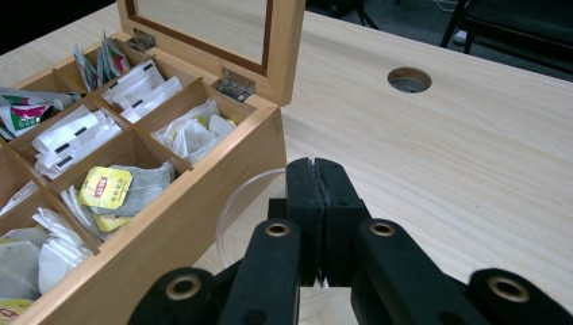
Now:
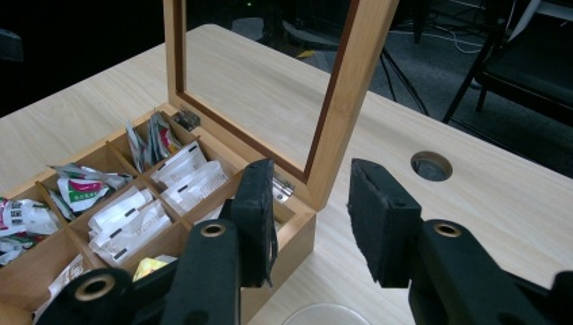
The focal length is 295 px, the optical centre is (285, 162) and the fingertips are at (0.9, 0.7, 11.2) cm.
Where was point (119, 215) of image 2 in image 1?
[68, 135]
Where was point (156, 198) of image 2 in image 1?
[108, 115]
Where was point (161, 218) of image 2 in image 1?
[111, 129]
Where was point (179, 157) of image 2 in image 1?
[132, 76]
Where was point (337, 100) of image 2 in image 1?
out of view
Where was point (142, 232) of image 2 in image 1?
[90, 143]
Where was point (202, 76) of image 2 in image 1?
out of view
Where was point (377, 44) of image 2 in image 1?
out of view
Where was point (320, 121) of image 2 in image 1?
out of view
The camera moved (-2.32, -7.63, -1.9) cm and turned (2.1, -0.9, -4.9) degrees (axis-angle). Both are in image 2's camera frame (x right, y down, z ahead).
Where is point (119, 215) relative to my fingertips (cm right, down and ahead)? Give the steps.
Same point in image 1: (68, 135)
Lens distortion: small
Without the rotation = (68, 135) rotated by (-2.1, 0.9, 4.9) degrees = (78, 128)
Parallax in y = 128 − 215 = -87 px
Pixels from centre = 128 − 162 = -34 px
Depth = (focal length × move down − pixels from centre × move ahead) / parallax = (295 × (-7.63) − (-34) × (-1.9)) / (-87) = (-2250.85 − 64.6) / (-87) = -2315.45 / (-87) = 26.6 cm
Right of the camera ≈ -15.1 cm
Down from the camera ≈ 4.9 cm
From the fingertips = (right, down, depth) − fingertips = (-15.1, 4.9, 26.6) − (0.9, 0.7, 11.2) = (-16.0, 4.2, 15.4) cm
Between the fingers? no
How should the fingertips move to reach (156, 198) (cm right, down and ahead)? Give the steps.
Same point in image 1: (108, 115)
Lens distortion: small
Without the rotation = (108, 115) rotated by (-2.1, 0.9, 4.9) degrees = (119, 112)
Parallax in y = 112 − 198 = -86 px
Pixels from centre = 112 − 162 = -50 px
Depth = (focal length × move down − pixels from centre × move ahead) / parallax = (295 × (-7.63) − (-50) × (-1.9)) / (-86) = (-2250.85 − 95) / (-86) = -2345.85 / (-86) = 27.3 cm
Right of the camera ≈ -12.1 cm
Down from the camera ≈ 3.4 cm
From the fingertips = (right, down, depth) − fingertips = (-12.1, 3.4, 27.3) − (0.9, 0.7, 11.2) = (-13.0, 2.7, 16.1) cm
Between the fingers? no
